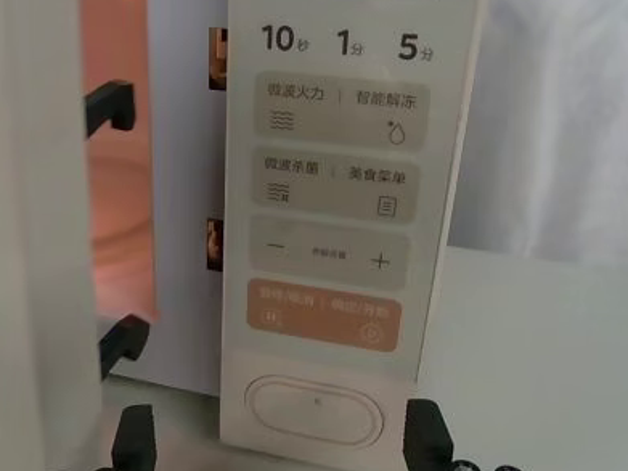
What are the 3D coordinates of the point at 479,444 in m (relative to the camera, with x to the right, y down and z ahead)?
(0.080, 0.102, 0.323)

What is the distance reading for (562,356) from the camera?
0.402 metres

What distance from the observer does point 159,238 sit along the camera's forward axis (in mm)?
259

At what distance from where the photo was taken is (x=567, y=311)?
45.4 centimetres

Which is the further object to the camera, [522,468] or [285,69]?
[522,468]

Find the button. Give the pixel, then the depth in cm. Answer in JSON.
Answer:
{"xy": [315, 412], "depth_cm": 26.6}

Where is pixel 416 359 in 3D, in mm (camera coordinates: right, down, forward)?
(38, 47, 247)

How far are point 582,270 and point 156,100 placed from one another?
396 mm

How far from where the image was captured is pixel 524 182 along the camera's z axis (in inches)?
22.76

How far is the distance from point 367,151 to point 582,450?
0.675ft

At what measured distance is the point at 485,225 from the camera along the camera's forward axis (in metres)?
0.598

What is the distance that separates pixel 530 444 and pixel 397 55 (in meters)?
0.217

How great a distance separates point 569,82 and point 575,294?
7.22 inches

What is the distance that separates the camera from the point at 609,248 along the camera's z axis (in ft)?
1.929

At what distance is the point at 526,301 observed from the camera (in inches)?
18.12

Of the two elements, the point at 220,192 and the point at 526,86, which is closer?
the point at 220,192

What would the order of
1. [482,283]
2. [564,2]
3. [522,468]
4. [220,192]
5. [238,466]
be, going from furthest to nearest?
1. [564,2]
2. [482,283]
3. [522,468]
4. [238,466]
5. [220,192]

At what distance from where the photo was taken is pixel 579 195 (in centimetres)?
57.5
